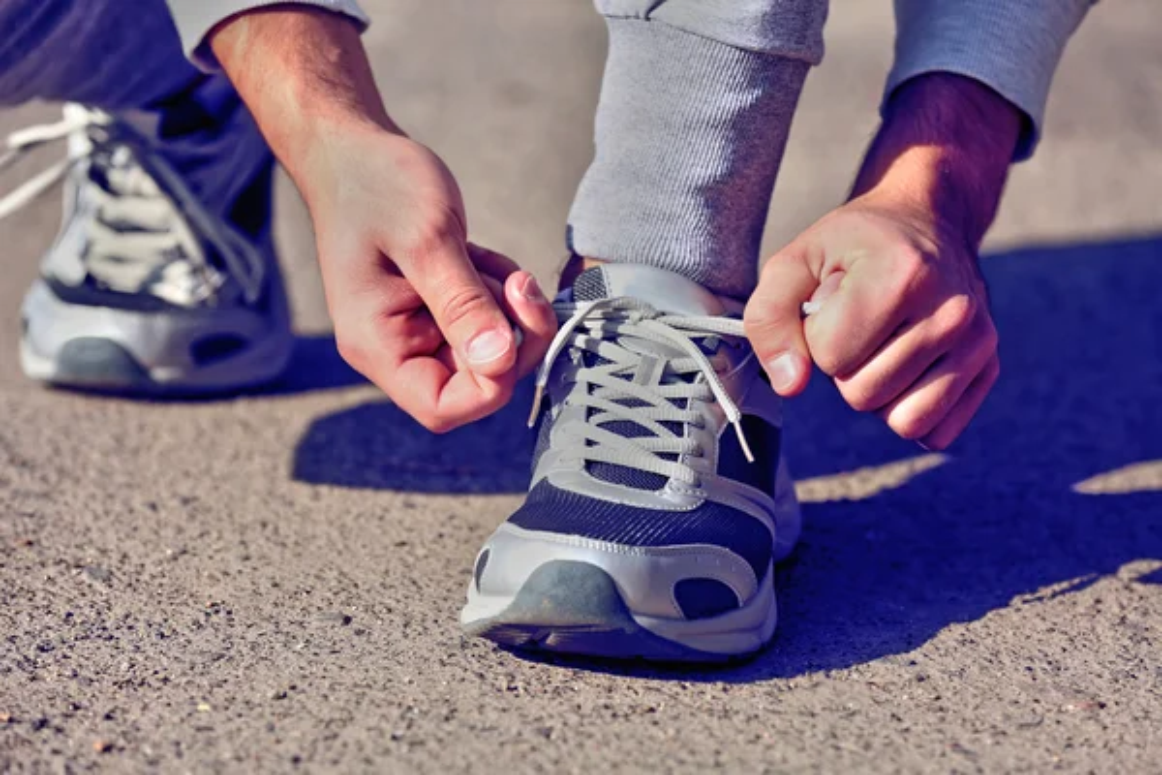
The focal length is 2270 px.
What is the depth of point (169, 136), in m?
1.154
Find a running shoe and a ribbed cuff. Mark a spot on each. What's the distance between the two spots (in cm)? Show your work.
Running shoe: at (643, 485), depth ≈ 85.8 cm
Ribbed cuff: at (684, 154), depth ≈ 90.8 cm
Offset in the image plane ≈ 13.1 cm
Depth offset = 90.8 - 85.8 = 5.0 cm
Distance = sqrt(offset in the image plane^2 + depth offset^2) = sqrt(13.1^2 + 5.0^2) = 14.0 cm
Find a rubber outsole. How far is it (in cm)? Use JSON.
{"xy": [583, 622], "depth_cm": 80.4}
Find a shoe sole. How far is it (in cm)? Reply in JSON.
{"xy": [612, 626], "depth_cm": 80.6}
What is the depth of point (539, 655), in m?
0.844
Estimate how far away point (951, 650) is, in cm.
86.0
